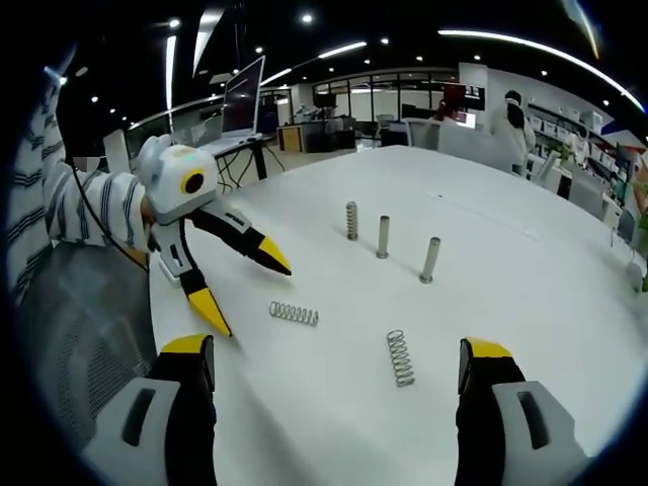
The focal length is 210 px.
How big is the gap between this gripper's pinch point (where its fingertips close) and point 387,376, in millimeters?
70

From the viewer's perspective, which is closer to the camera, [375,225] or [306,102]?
[375,225]

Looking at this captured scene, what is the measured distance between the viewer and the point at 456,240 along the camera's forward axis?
0.304 metres

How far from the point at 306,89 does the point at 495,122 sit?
5671mm

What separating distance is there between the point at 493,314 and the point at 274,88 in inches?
276.55

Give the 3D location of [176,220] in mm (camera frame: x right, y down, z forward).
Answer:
(-160, -28, 176)

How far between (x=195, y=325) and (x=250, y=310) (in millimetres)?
73

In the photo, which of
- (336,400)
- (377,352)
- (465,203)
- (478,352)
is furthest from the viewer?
(465,203)

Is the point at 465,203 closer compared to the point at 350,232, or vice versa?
the point at 350,232

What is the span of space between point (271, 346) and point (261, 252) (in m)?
0.101

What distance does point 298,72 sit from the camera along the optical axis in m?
4.787

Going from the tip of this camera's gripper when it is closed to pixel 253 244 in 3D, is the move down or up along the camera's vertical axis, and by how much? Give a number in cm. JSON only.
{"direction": "up", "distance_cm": 6.5}

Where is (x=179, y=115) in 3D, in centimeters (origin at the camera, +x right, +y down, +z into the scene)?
(-435.2, -374.4, 406.4)

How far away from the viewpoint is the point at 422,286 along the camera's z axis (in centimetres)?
23.6

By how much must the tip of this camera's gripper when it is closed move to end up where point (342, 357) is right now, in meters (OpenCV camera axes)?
(0.005, 0.036, 0.048)

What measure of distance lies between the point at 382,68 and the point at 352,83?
1020 mm

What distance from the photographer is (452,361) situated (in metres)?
0.154

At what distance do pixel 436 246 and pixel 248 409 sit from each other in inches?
9.41

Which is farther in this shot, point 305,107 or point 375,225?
point 305,107

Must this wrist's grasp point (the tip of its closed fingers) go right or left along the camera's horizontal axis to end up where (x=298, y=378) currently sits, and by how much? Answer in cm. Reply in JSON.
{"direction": "left", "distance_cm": 3.4}

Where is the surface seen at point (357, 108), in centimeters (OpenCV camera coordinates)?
(72.9, -402.3, 527.0)

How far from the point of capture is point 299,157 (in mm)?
4264

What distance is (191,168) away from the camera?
15.3 centimetres

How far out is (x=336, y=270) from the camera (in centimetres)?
27.0

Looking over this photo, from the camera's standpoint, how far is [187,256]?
171 millimetres

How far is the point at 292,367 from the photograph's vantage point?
168mm

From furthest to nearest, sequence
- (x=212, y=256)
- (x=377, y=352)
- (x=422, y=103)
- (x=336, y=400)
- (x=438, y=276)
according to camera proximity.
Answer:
(x=422, y=103) > (x=212, y=256) > (x=438, y=276) > (x=377, y=352) > (x=336, y=400)
